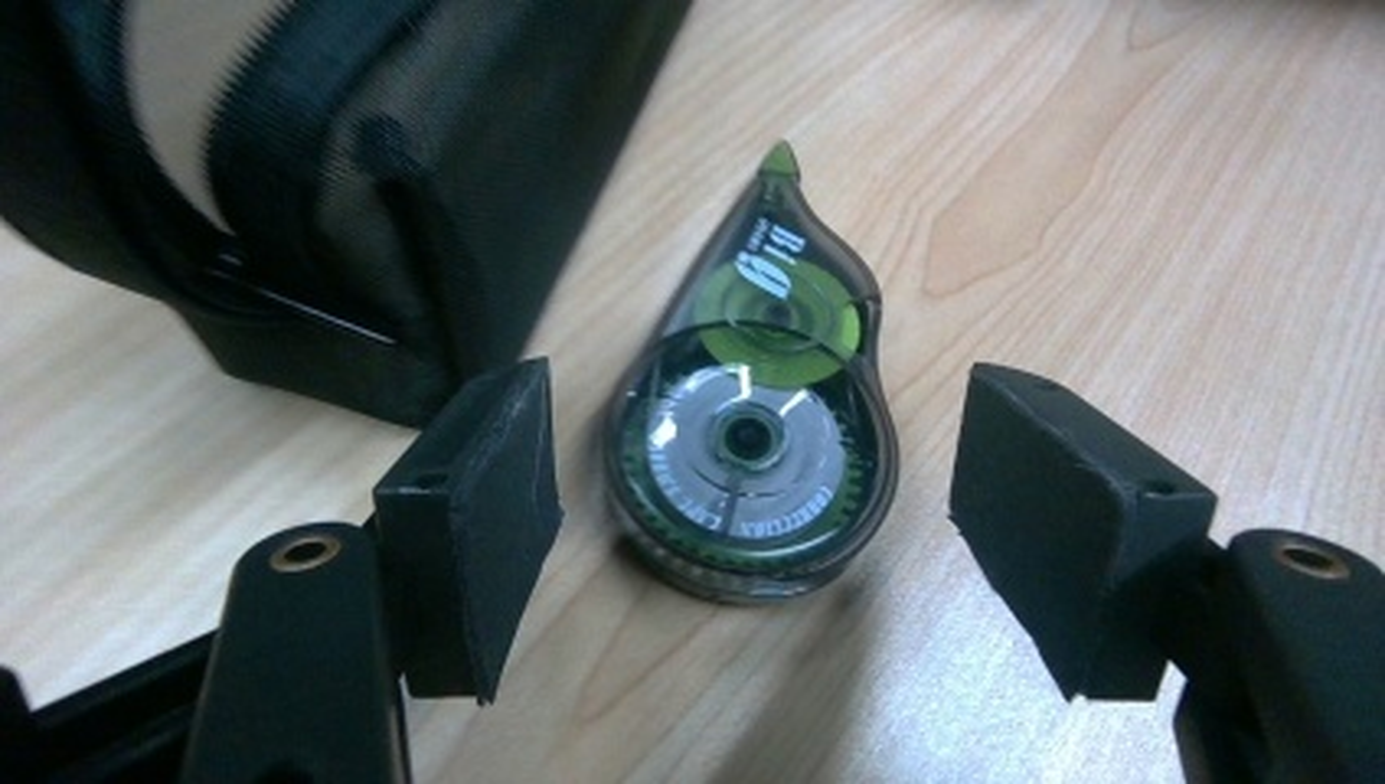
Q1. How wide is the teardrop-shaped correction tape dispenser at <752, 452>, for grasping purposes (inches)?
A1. 1.8 inches.

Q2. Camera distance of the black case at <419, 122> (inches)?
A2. 3.4 inches.

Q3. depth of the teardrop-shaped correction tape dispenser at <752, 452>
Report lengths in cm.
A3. 11.8 centimetres.

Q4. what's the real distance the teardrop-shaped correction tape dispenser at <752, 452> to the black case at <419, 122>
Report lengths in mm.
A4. 69 millimetres.

